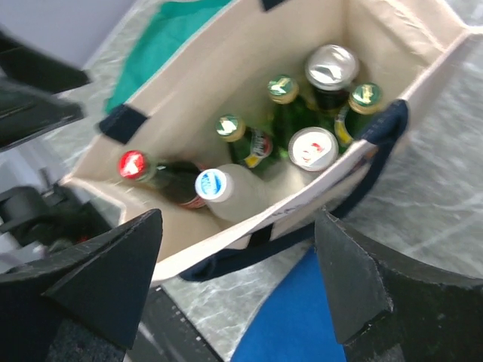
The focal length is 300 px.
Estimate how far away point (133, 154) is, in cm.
26.9
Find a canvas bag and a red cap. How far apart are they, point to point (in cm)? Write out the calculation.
Canvas bag: pixel (408, 43), depth ≈ 25.1 cm
Red cap: pixel (133, 164), depth ≈ 26.7 cm
Offset in the image plane ≈ 26.2 cm
Depth offset = 26.7 − 25.1 = 1.6 cm
Straight-line distance = √(offset in the image plane² + depth offset²) = √(26.2² + 1.6²) = 26.2 cm
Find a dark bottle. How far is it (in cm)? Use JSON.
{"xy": [173, 179], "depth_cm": 31.8}
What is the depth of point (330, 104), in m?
0.373
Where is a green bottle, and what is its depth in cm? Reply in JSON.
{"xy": [292, 115], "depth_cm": 34.8}
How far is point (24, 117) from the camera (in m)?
0.238
